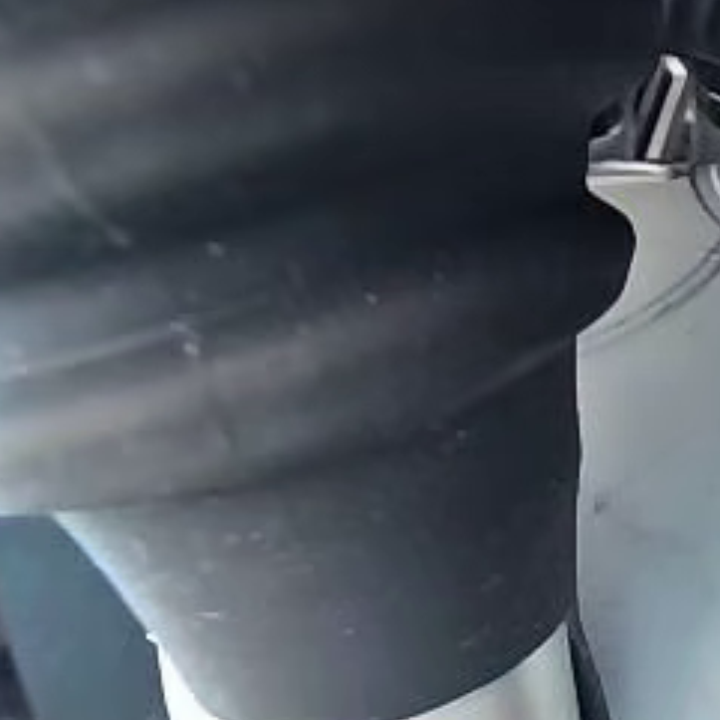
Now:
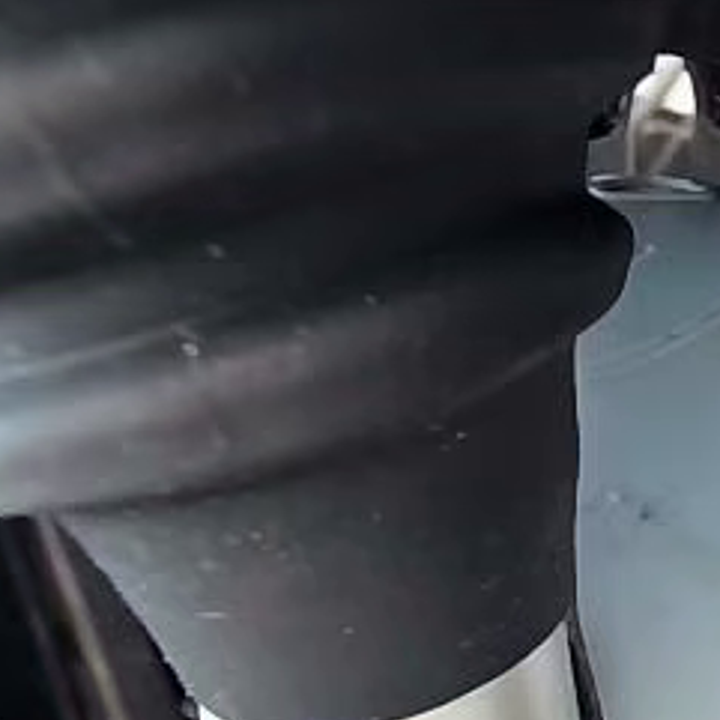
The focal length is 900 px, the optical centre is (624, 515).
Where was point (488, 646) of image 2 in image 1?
on the gripper
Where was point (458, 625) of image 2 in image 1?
on the gripper
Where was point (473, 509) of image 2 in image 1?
on the gripper
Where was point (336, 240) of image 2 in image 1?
on the gripper
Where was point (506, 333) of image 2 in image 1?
on the gripper
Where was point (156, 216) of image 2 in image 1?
on the gripper
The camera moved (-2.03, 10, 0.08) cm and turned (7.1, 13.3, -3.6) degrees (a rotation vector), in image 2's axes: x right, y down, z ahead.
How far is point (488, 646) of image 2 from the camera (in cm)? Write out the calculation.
In image 1: it moves with the camera, so can't triangulate
Estimated depth ≈ 6.5 cm
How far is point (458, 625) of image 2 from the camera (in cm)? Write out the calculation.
In image 1: it moves with the camera, so can't triangulate
Estimated depth ≈ 6.4 cm
